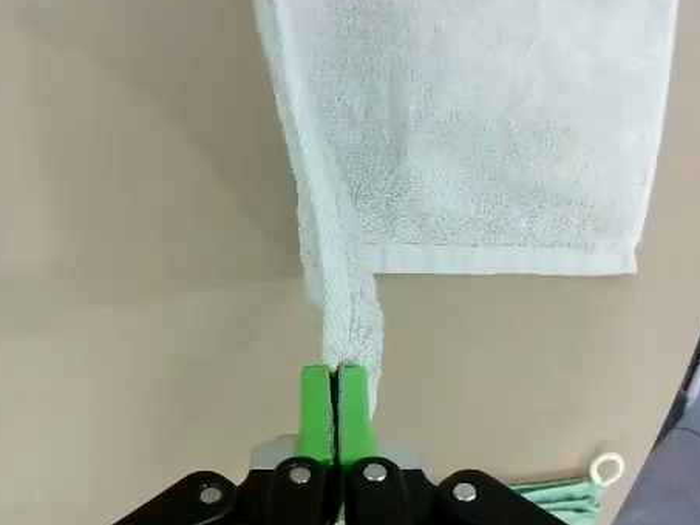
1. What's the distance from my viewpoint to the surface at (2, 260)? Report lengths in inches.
That's 10.1 in.
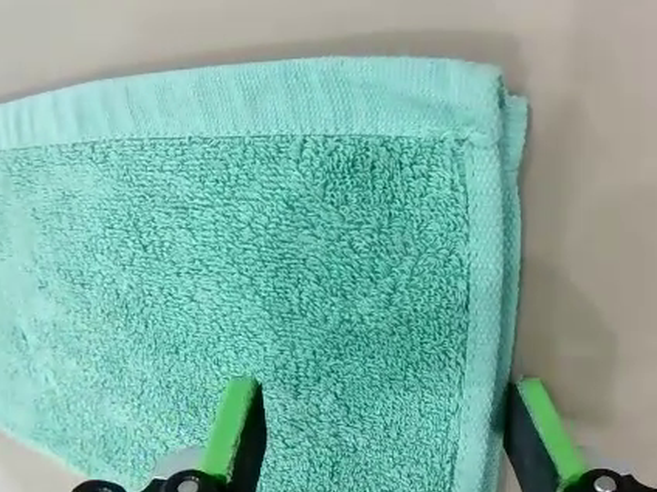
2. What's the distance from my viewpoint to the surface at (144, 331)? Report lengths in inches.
That's 7.4 in.
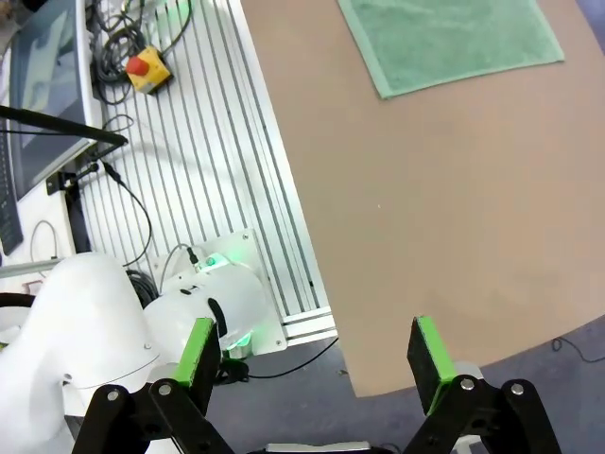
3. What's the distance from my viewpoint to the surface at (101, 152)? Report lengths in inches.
That's 26.8 in.
